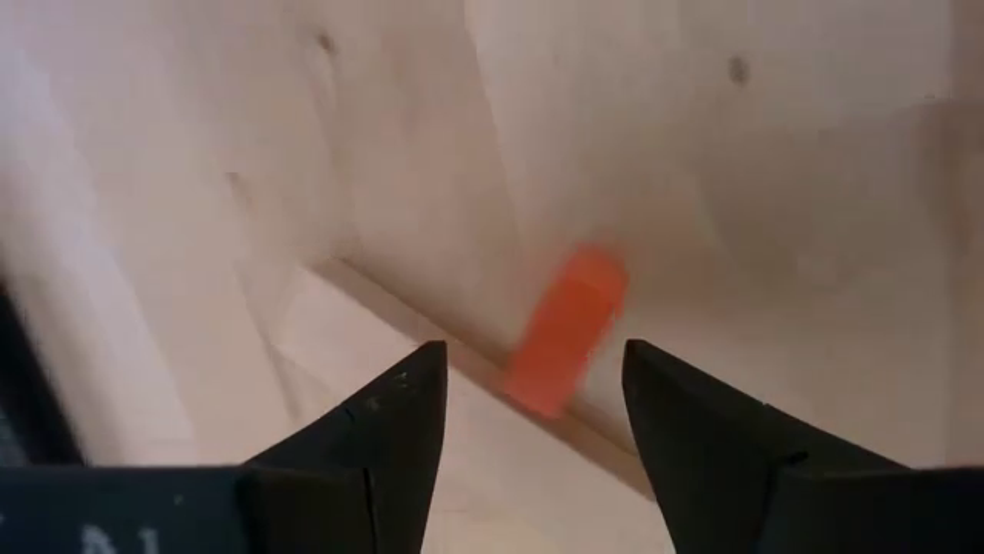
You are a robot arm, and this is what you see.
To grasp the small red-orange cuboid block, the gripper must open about 0.7 inches.
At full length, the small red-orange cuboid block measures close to 1.8 inches.
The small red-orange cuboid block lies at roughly 5.0 inches from the camera.
